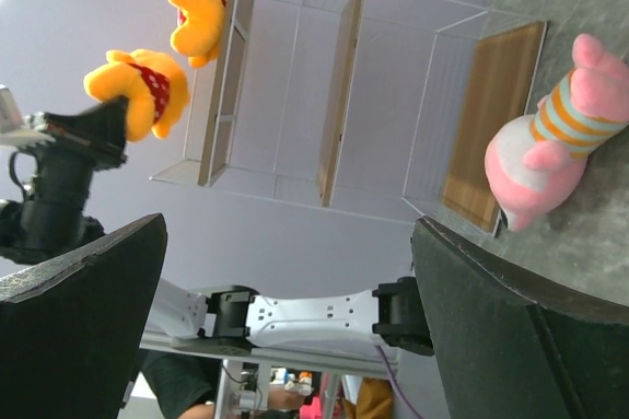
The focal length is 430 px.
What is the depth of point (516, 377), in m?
0.074
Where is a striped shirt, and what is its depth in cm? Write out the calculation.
Location: (559, 123)
Edge pixels: (547, 98), (597, 145)
Span in the image = √((597 − 547)² + (145 − 98)²) = 69 px
Real span ≈ 6.2 cm
Depth = focal length × real span / span in the image = 430 × 6.2 / 69 = 38.6 cm
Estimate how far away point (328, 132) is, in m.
0.647
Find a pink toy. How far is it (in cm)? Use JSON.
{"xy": [537, 153], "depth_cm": 40.9}
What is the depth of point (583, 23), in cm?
48.8
